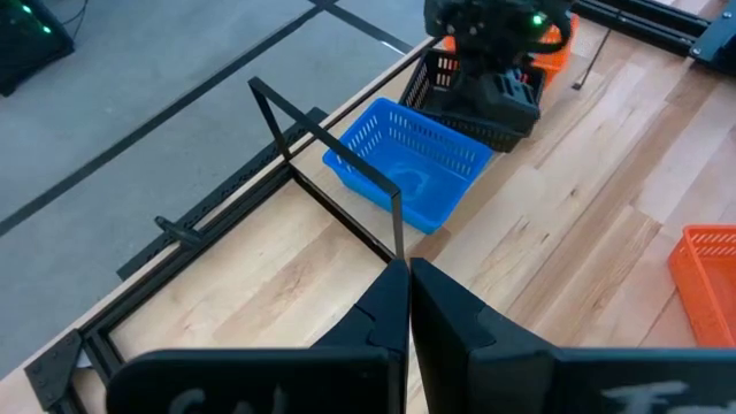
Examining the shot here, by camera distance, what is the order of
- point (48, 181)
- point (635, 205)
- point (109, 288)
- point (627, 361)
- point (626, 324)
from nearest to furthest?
point (627, 361) < point (626, 324) < point (635, 205) < point (109, 288) < point (48, 181)

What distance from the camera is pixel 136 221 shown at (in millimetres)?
1578

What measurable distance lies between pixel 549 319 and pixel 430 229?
0.174 metres

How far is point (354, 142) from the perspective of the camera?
0.449 meters

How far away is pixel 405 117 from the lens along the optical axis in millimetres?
436

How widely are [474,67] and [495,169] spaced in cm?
19.3

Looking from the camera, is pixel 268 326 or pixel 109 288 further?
pixel 109 288

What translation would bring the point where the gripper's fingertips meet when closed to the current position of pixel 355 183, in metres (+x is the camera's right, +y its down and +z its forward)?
(-0.029, -0.051, 0.333)

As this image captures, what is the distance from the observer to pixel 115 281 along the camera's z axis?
1.454 metres

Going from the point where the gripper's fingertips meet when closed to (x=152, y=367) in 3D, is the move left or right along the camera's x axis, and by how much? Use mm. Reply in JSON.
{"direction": "left", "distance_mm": 31}

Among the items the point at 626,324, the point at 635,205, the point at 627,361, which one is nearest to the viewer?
the point at 627,361

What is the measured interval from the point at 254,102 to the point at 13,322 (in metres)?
1.320

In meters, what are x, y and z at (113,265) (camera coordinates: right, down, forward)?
(-1.043, 0.220, 1.489)

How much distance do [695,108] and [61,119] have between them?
2548 millimetres

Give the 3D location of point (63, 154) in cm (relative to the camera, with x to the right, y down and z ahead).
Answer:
(-151.6, -27.6, 181.3)

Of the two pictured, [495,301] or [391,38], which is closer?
[495,301]

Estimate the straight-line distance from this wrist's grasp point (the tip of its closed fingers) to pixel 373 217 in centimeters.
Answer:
37.0

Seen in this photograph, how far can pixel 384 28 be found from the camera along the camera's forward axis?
6.647 ft

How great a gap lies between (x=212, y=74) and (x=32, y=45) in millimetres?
1064

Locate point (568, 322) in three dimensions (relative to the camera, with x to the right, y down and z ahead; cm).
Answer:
(21.6, 12.3, 40.5)

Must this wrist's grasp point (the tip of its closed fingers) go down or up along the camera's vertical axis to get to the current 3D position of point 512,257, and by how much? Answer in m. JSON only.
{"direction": "down", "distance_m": 0.037}

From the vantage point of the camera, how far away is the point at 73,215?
1.629m

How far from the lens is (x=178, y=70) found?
6.650 feet

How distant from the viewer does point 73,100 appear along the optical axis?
6.558 feet

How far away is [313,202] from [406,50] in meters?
1.653

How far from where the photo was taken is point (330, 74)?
1.886 m

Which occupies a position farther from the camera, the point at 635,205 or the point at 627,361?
the point at 635,205
